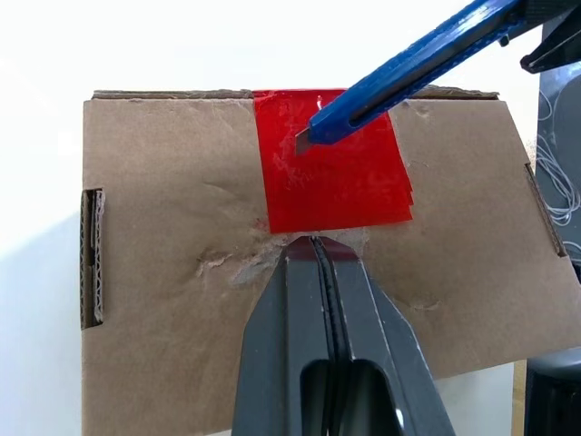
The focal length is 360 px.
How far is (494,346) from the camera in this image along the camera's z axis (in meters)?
0.112

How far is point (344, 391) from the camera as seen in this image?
6.2 centimetres

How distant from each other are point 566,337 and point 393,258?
65mm

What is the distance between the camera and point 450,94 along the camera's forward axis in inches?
5.74

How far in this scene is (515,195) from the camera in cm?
13.5

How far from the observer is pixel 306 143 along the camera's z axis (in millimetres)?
119

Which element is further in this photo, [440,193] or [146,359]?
[440,193]

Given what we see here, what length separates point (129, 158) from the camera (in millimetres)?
103

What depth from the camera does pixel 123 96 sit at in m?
0.109

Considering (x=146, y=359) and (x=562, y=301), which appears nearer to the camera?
(x=146, y=359)

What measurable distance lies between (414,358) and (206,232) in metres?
0.064

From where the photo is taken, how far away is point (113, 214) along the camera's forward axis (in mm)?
97

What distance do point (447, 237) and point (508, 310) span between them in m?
0.030

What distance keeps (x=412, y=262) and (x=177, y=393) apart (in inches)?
3.09

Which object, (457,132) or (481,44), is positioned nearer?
(481,44)

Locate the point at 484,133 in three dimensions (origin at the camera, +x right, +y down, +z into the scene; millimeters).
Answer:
(77, -34, 142)

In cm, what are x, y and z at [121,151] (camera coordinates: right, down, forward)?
(-4.9, -2.0, 10.3)

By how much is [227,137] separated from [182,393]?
0.074m

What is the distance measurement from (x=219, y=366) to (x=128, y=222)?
45mm

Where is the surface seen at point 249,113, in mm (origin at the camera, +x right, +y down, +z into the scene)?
(-14, -36, 120)

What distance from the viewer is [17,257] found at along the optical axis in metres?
0.123
